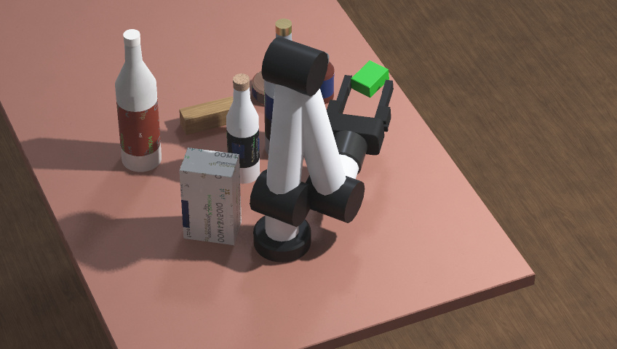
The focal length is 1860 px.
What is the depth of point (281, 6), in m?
3.884
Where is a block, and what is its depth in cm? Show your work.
Position in the image: (205, 115)
Edge pixels: (204, 102), (211, 128)
Span in the image = sqrt((211 - 204)**2 + (128 - 102)**2) = 27 px
Real span ~ 5.1 cm
Depth = focal length * real span / span in the image = 1860 * 5.1 / 27 = 351.3 cm
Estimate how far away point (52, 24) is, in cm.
384.0
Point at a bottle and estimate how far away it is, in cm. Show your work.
Position in the image: (137, 109)
Edge pixels: (116, 102), (157, 98)
Span in the image = sqrt((157 - 116)**2 + (102 - 98)**2) = 41 px
Real span ~ 7.5 cm
Depth = focal length * real span / span in the image = 1860 * 7.5 / 41 = 340.2 cm
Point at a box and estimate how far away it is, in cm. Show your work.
Position in the image: (210, 195)
Edge pixels: (181, 197), (240, 195)
Span in the image = sqrt((240 - 181)**2 + (197 - 195)**2) = 59 px
Real span ~ 10.5 cm
Depth = focal length * real span / span in the image = 1860 * 10.5 / 59 = 331.0 cm
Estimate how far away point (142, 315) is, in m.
3.236
